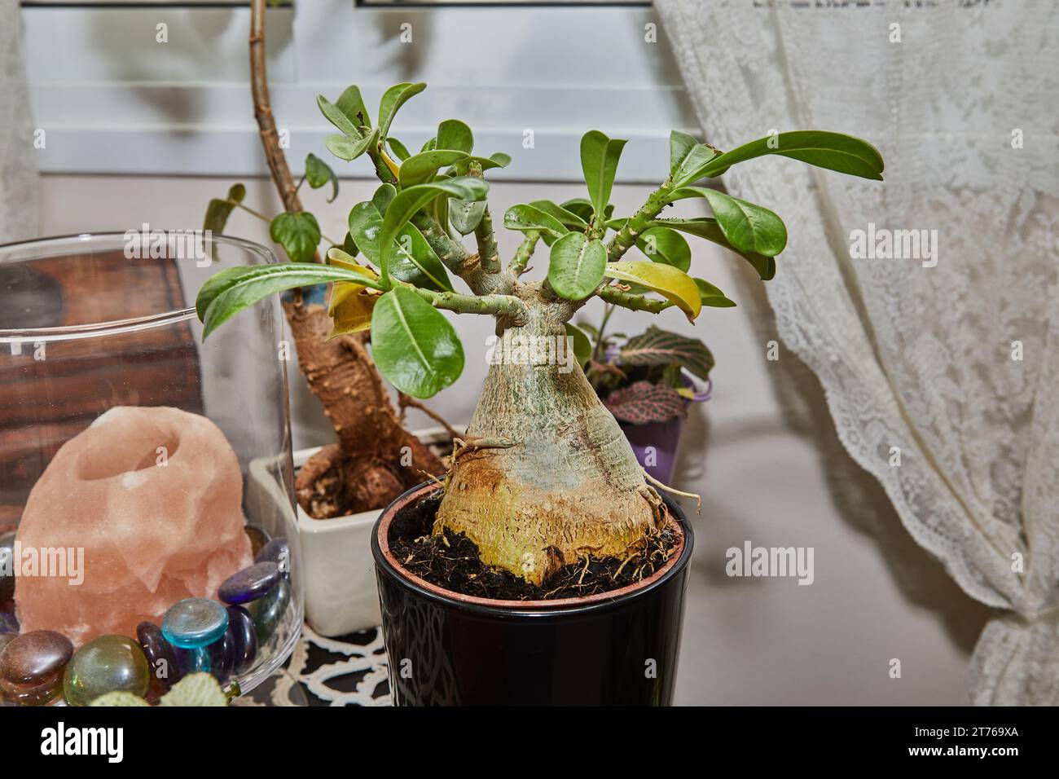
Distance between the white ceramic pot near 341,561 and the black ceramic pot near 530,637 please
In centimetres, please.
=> Approx. 22.0 cm.
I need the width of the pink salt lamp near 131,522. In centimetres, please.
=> Approx. 8.7 cm.
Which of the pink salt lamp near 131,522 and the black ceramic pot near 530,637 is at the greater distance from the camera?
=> The pink salt lamp.
